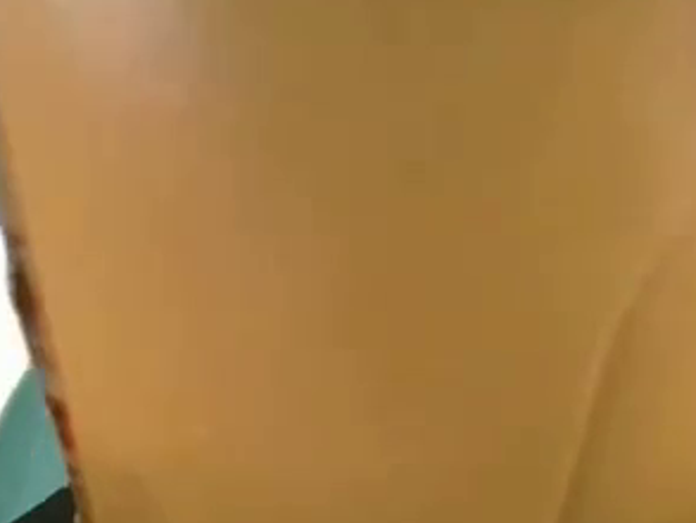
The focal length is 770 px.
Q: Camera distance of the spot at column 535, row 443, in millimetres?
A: 52 millimetres
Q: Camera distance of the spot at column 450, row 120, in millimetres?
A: 43 millimetres
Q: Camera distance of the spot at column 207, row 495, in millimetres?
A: 55 millimetres
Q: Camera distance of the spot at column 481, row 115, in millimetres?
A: 43 millimetres
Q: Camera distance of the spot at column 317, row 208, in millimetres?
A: 45 millimetres
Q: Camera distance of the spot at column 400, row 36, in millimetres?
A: 41 millimetres
